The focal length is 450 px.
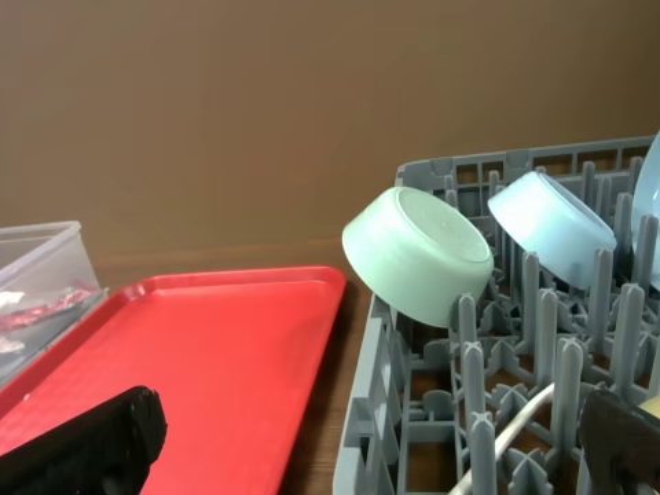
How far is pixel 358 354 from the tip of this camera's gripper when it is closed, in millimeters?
317

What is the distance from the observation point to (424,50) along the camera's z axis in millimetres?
525

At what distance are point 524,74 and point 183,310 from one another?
49.1 centimetres

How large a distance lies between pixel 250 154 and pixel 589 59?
0.442m

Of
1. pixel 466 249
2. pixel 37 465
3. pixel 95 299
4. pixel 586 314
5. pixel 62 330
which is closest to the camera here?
pixel 37 465

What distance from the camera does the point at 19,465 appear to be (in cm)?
6.4

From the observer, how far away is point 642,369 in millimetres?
309

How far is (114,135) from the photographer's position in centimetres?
65.4

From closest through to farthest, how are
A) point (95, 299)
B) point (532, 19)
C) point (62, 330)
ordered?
point (532, 19) → point (62, 330) → point (95, 299)

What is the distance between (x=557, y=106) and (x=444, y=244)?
0.347 m

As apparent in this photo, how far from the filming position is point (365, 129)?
0.581 meters

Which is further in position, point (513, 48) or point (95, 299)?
point (95, 299)

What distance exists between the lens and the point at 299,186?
63.3cm

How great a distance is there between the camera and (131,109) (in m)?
0.633

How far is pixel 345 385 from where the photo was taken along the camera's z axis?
0.371 metres

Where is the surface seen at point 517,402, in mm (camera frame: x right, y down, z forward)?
(123, 102, 282)

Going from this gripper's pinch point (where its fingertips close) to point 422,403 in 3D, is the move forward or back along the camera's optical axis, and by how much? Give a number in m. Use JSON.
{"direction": "forward", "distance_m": 0.217}

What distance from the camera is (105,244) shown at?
2.434 feet

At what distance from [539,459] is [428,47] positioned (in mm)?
456

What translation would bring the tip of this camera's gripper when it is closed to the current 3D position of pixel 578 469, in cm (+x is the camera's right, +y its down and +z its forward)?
(14.1, 9.9, 15.9)

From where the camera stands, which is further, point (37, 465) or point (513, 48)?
point (513, 48)

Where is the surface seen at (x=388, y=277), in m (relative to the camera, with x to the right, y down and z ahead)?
(0.039, 0.020, 0.294)

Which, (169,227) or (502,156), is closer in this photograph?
(502,156)

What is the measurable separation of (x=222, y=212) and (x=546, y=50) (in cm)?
48.2

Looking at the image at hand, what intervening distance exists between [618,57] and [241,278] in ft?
1.707

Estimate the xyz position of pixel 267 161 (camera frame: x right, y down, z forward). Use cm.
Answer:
(-8.5, -11.9, 62.6)

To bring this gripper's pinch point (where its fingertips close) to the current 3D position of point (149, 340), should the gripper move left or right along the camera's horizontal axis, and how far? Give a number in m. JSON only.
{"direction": "left", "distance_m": 0.199}
